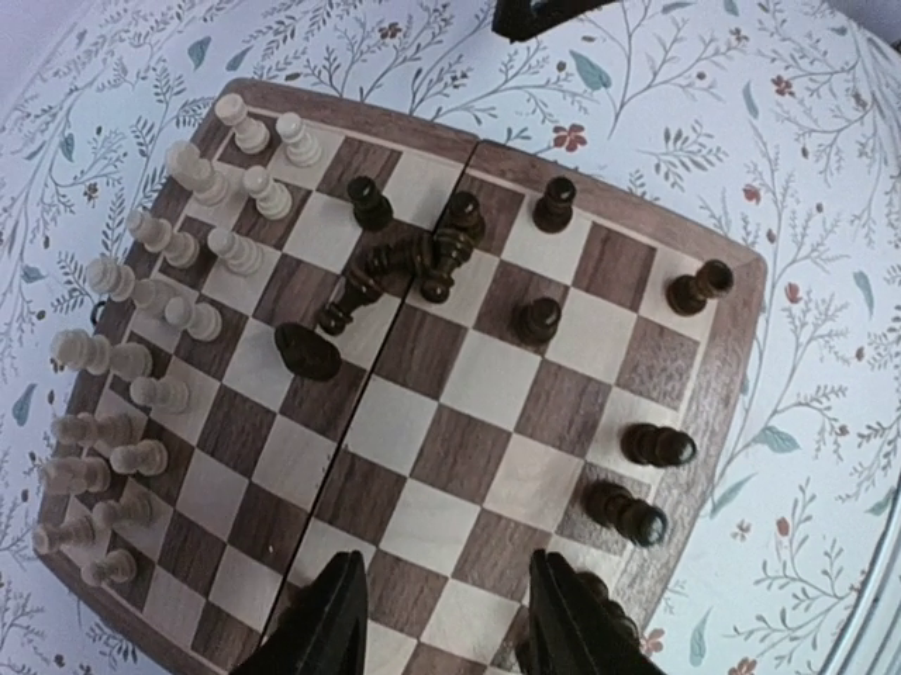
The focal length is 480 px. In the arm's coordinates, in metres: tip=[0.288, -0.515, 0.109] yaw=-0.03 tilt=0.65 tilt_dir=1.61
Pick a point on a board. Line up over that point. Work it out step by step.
Board: pixel (442, 460)
Going straight down, the gripper lands at: (460, 512)
Error right in the picture ≈ -0.007 m
Error up in the picture ≈ 0.021 m
Picture right, in the arm's axes = (cos(yaw), sin(yaw)) = (cos(-0.03), sin(-0.03)) = (1.000, -0.030)
Picture up, in the arm's axes = (-sin(yaw), cos(yaw)) = (0.030, 1.000)
Move = error right × picture right + error up × picture up = -0.007 × (1.000, -0.030) + 0.021 × (0.030, 1.000) = (-0.006, 0.021) m
Target = tip + move = (0.288, -0.515) + (-0.006, 0.021) = (0.282, -0.494) m
Length of the move = √((-0.006)² + 0.021²) = 0.022 m
Already lined up (within 0.02 m)? 0.022 ≥ 0.02, so no
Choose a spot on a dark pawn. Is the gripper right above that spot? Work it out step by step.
Dark pawn: pixel (373, 211)
Going straight down, the gripper lands at: (460, 512)
Error right in the picture ≈ -0.031 m
Error up in the picture ≈ 0.115 m
Picture right, in the arm's axes = (cos(yaw), sin(yaw)) = (cos(-0.03), sin(-0.03)) = (1.000, -0.030)
Picture up, in the arm's axes = (-sin(yaw), cos(yaw)) = (0.030, 1.000)
Move = error right × picture right + error up × picture up = -0.031 × (1.000, -0.030) + 0.115 × (0.030, 1.000) = (-0.028, 0.116) m
Target = tip + move = (0.288, -0.515) + (-0.028, 0.116) = (0.260, -0.399) m
Length of the move = √((-0.028)² + 0.116²) = 0.119 m
Lined up (within 0.02 m)? 0.119 ≥ 0.02, so no
